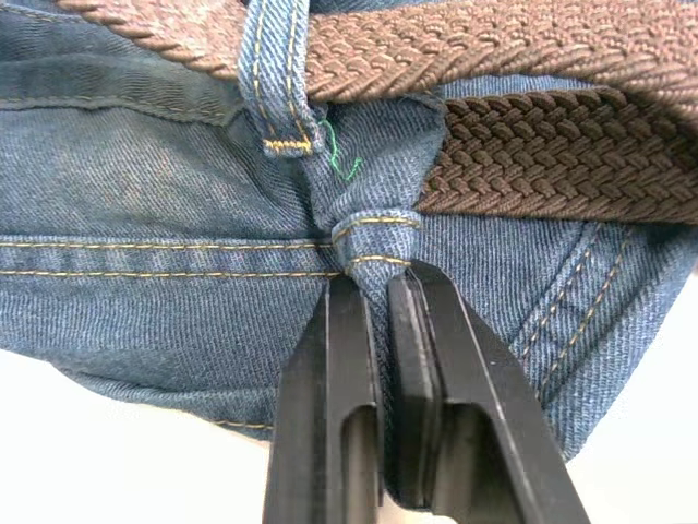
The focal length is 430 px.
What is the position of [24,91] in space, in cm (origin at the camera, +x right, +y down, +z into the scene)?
(-9.2, -4.7, 11.9)

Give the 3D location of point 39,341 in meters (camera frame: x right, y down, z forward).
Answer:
(-0.074, 0.020, 0.101)

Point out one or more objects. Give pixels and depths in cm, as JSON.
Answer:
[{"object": "belt", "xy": [524, 152], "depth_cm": 9.3}]

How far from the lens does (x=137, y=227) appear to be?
102mm

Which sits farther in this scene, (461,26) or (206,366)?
(206,366)

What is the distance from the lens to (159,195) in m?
0.101

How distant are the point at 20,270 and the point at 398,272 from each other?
95 millimetres

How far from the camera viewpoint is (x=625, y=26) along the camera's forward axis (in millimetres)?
67

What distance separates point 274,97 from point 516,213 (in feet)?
0.188

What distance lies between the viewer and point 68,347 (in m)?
0.100

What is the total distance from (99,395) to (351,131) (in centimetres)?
8.5

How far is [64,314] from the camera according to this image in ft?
0.338

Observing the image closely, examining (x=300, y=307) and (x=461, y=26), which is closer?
(x=461, y=26)

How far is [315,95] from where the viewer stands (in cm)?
7.7

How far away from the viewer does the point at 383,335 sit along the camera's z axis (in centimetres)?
7.2

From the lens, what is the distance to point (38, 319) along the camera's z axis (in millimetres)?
103

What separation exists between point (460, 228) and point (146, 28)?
0.074m
